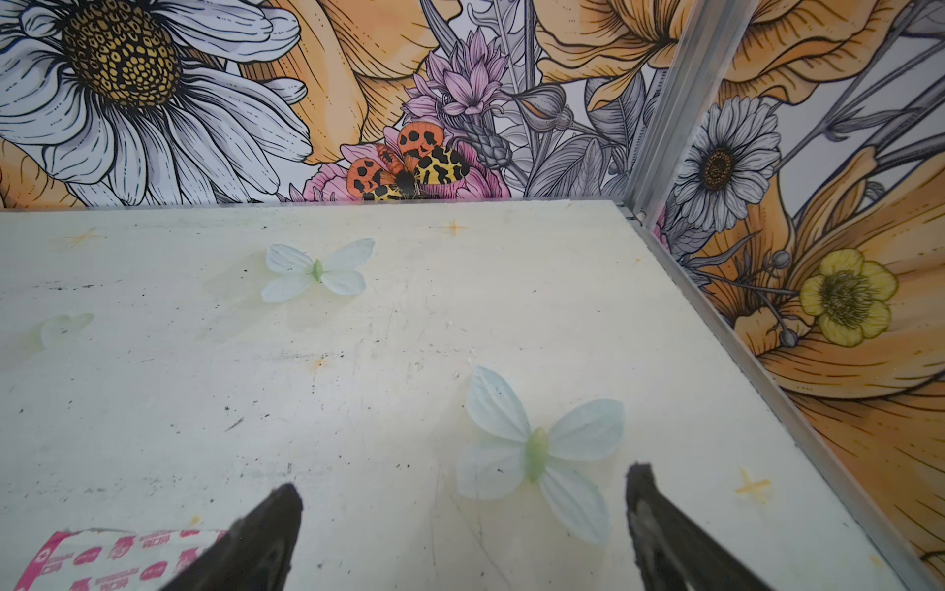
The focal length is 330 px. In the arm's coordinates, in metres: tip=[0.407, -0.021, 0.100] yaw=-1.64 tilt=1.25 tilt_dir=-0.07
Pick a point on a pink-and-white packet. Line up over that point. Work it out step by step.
Pink-and-white packet: pixel (117, 555)
Spot straight below the gripper: (458, 567)
Error right in the image ≈ -0.168 m
Error up in the image ≈ 0.005 m
Image right, in the arm's axes = (cos(yaw), sin(yaw)) = (cos(-1.64), sin(-1.64)) = (-0.069, -0.998)
Image up, in the arm's axes = (-sin(yaw), cos(yaw)) = (0.998, -0.069)
Move = error right × image right + error up × image up = -0.168 × (-0.069, -0.998) + 0.005 × (0.998, -0.069) = (0.017, 0.167) m
New position = tip + move = (0.407, -0.021) + (0.017, 0.167) = (0.424, 0.146) m
Distance to move = √(0.017² + 0.167²) = 0.168 m
Lined up before moving (within 0.02 m)? 0.168 ≥ 0.02, so no
